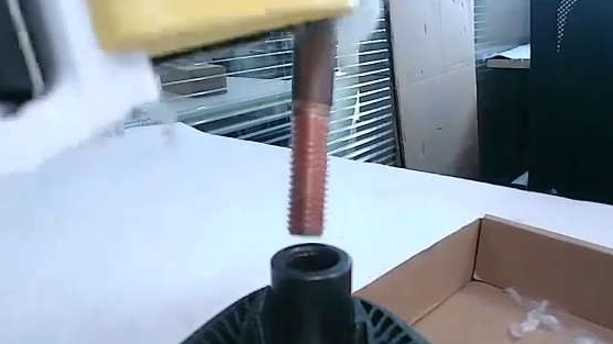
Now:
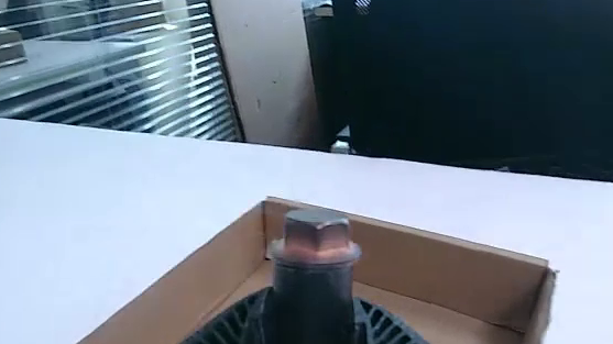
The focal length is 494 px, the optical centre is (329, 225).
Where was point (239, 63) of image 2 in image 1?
[410, 107]
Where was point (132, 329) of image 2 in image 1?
hidden
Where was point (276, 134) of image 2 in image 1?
hidden
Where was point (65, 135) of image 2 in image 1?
[261, 155]
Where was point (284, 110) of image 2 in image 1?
[445, 156]
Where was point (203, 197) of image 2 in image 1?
[392, 217]
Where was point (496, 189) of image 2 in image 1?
out of view
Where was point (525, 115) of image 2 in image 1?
out of view
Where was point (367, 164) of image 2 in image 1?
[566, 204]
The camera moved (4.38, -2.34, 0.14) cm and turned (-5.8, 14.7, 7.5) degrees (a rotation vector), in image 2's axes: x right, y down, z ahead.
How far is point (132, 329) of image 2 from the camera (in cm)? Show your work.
Same point in image 1: hidden, so can't triangulate
Estimated depth ≈ 20.6 cm
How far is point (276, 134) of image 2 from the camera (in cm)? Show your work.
Same point in image 1: hidden, so can't triangulate
Estimated depth ≈ 110.6 cm
